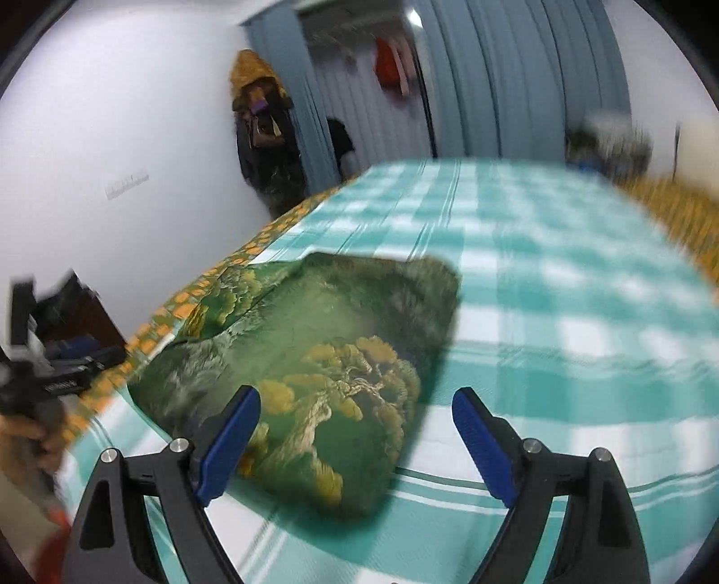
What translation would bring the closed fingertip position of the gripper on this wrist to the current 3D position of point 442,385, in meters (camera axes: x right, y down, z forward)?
(0.084, 0.032, 0.114)

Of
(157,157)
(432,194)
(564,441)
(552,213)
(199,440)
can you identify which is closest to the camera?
(199,440)

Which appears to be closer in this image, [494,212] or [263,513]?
[263,513]

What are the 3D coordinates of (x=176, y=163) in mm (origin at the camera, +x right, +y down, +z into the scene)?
(-1268, -1074, 1486)

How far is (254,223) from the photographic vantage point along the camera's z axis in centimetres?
232.0

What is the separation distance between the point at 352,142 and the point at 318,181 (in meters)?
0.57

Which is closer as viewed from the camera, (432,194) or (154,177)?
(432,194)

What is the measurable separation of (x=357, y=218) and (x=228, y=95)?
6.920ft

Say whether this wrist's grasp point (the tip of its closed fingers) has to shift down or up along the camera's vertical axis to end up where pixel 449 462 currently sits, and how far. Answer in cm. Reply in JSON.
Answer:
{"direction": "down", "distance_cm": 7.9}

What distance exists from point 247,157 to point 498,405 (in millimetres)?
2411

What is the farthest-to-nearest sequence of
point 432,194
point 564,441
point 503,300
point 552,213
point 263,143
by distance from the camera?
1. point 263,143
2. point 432,194
3. point 552,213
4. point 503,300
5. point 564,441

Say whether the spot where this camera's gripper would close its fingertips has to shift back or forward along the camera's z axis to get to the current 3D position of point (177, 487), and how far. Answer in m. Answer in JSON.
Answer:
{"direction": "back", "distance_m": 0.073}

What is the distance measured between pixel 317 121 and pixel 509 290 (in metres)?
2.43

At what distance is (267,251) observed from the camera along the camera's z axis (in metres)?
0.65

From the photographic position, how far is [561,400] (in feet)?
0.64

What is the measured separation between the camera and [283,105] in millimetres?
1702

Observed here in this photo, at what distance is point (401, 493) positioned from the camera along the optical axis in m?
0.17

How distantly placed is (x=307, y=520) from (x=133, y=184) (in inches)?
79.82

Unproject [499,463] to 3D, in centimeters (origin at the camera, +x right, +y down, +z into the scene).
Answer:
(5.0, 5.1, 7.3)

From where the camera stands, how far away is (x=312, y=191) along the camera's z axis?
241.7 centimetres

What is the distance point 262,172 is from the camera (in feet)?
6.66

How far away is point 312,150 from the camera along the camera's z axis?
7.172 ft

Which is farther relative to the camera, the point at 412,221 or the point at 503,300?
the point at 412,221

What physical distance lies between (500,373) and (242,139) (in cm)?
242.8

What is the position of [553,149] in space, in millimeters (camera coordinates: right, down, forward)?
(1457, -1174, 1338)

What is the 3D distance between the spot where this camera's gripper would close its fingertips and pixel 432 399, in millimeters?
132

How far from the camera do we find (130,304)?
142.6 cm
